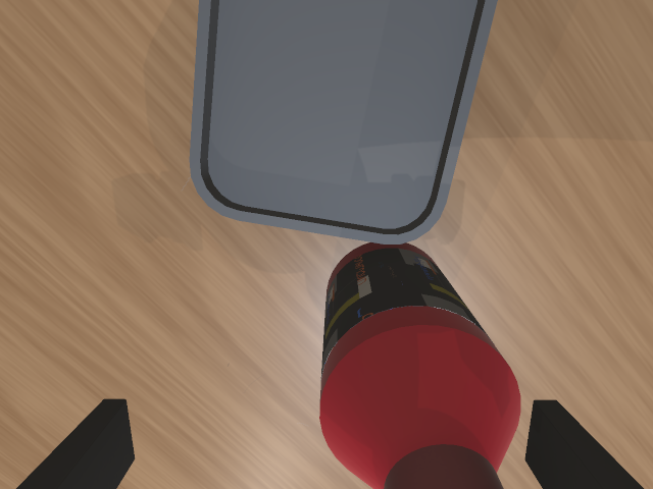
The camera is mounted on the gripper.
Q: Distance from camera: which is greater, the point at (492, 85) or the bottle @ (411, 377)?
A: The point at (492, 85)
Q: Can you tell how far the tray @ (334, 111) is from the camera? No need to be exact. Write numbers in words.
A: Nineteen centimetres
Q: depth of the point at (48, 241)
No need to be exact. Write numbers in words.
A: Twenty-two centimetres
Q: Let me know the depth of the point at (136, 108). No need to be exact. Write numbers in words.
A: Twenty centimetres
